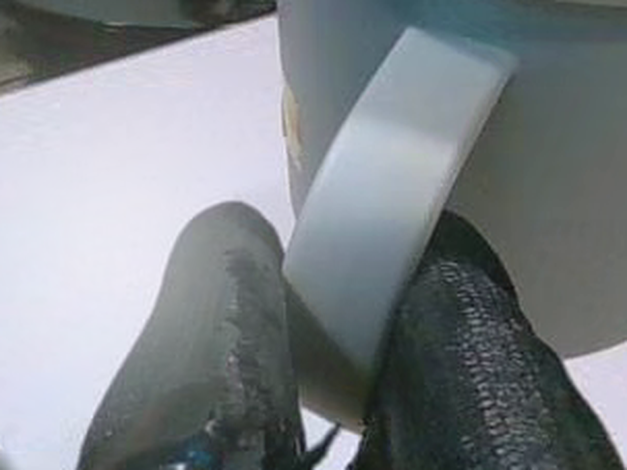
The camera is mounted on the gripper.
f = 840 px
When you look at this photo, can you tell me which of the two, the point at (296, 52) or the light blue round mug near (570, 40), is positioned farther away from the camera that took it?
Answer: the point at (296, 52)
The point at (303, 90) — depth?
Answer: 115 millimeters
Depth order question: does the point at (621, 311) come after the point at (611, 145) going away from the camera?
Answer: yes
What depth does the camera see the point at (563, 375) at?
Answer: 68 millimeters
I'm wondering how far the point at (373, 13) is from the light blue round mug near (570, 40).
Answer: 20 millimeters
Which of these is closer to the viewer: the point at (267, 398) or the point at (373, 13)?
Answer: the point at (267, 398)
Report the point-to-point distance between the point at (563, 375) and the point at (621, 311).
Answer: 68 millimeters
